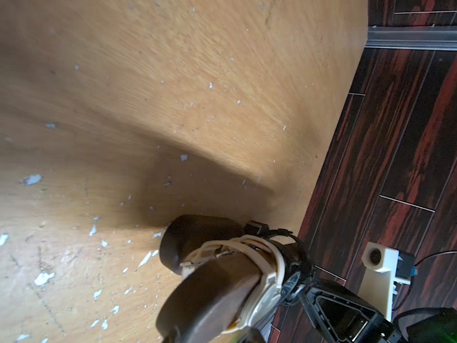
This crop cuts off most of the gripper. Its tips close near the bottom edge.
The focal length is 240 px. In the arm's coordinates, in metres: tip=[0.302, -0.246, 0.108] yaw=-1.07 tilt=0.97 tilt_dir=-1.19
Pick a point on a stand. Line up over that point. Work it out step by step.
Stand: at (206, 306)
Spot straight below the gripper: (75, 243)
Error right in the image ≈ 0.017 m
Error up in the image ≈ -0.012 m
Image right, in the arm's axes = (cos(yaw), sin(yaw)) = (cos(-1.07), sin(-1.07)) = (0.480, -0.877)
Image up, in the arm's axes = (-sin(yaw), cos(yaw)) = (0.877, 0.480)
Move = error right × image right + error up × image up = 0.017 × (0.480, -0.877) + (-0.012) × (0.877, 0.480) = (-0.002, -0.021) m
Target = tip + move = (0.302, -0.246) + (-0.002, -0.021) = (0.300, -0.267) m
Distance to move = √((-0.002)² + (-0.021)²) = 0.021 m
Lined up already (within 0.02 m)? 0.021 ≥ 0.02, so no
